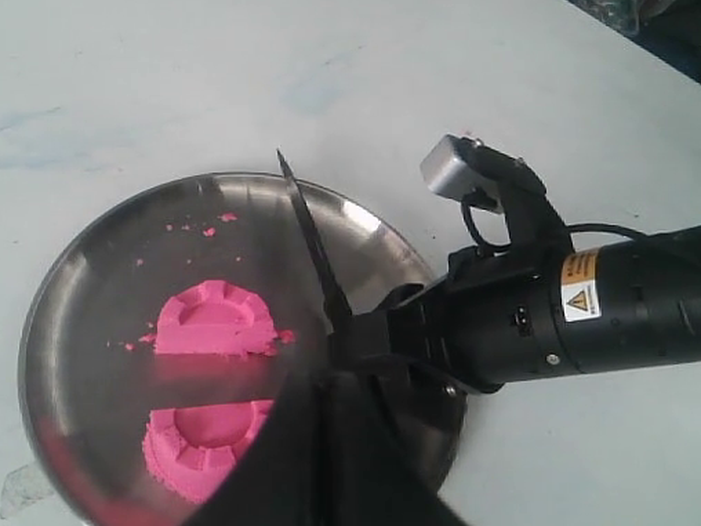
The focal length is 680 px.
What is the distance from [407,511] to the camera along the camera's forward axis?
0.077m

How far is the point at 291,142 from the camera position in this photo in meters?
0.526

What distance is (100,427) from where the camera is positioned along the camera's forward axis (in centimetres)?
37.0

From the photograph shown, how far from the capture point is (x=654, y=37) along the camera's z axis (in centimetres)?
201.5

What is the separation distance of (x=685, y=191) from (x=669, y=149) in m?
0.048

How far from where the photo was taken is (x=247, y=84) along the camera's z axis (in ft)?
1.814

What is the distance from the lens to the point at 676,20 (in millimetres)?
2092

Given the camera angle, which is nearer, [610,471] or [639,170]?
[610,471]

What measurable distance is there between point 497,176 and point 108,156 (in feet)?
0.976

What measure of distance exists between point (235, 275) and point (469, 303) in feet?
0.598

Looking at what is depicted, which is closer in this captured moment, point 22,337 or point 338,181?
point 22,337

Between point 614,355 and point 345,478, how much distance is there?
0.224 m

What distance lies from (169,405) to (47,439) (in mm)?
65

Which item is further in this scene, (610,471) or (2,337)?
(610,471)

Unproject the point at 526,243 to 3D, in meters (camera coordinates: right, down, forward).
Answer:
(0.079, -0.009, 0.310)

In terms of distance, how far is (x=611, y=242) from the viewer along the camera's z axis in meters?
0.536

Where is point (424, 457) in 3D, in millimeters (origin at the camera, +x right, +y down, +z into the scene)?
(42, 111, 396)

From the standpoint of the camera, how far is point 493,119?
59.1cm

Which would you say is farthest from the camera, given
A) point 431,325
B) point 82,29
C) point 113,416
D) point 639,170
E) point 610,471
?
point 639,170

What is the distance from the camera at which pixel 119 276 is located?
42.5 cm

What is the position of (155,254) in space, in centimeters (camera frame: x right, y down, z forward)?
(-12.8, -0.5, 44.0)

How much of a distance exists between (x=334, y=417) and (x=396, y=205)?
0.420 meters

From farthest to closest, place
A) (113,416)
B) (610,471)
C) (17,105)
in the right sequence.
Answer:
(17,105)
(610,471)
(113,416)
